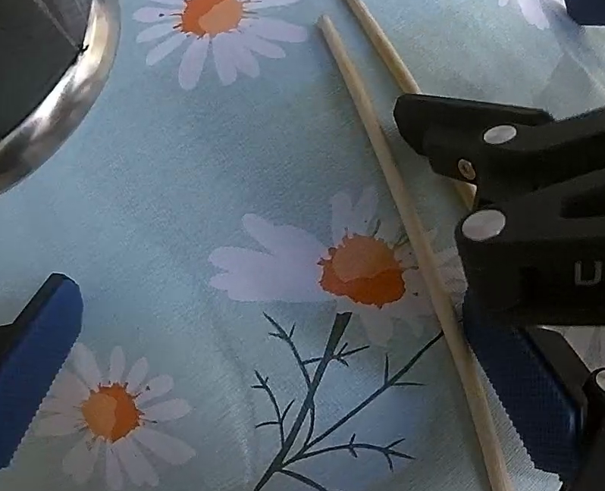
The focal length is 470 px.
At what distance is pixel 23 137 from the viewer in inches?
4.62

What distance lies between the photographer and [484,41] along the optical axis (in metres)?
0.145

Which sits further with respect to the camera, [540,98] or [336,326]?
[540,98]

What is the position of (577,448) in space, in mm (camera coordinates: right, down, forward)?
(46, 37, 65)

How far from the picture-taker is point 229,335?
0.376 feet

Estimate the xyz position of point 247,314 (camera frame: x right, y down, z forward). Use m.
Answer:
(-0.013, 0.017, 0.117)

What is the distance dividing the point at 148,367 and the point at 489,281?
8.3 centimetres

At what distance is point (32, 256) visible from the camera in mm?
116

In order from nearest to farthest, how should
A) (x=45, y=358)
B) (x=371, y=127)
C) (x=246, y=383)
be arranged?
(x=45, y=358), (x=246, y=383), (x=371, y=127)

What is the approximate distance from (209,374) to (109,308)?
1.22 inches

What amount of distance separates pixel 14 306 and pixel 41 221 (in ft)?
0.085

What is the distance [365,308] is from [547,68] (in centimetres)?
10.9

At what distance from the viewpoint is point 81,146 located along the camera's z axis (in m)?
0.125

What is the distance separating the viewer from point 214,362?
0.113 metres

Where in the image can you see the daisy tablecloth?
[193,189]

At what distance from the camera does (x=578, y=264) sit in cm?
6.1

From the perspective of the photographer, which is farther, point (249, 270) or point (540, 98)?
point (540, 98)

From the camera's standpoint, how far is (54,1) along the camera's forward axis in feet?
0.331
